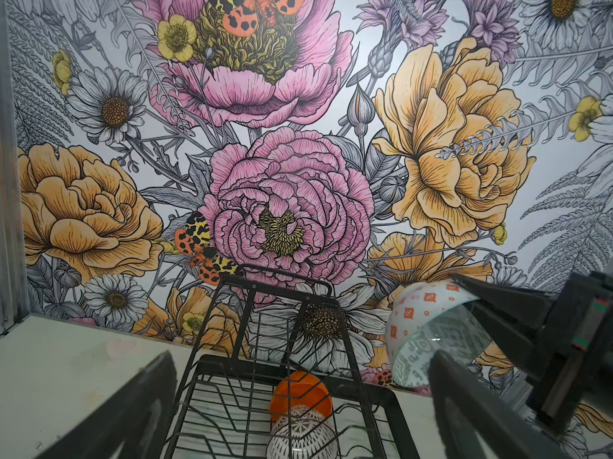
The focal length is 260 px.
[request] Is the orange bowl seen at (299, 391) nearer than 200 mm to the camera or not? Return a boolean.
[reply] false
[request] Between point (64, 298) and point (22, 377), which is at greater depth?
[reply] From the camera's viewpoint, the farther of point (64, 298) and point (22, 377) is point (64, 298).
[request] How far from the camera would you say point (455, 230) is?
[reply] From where the picture was taken, point (455, 230) is about 532 mm away.
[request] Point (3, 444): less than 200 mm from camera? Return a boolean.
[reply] false
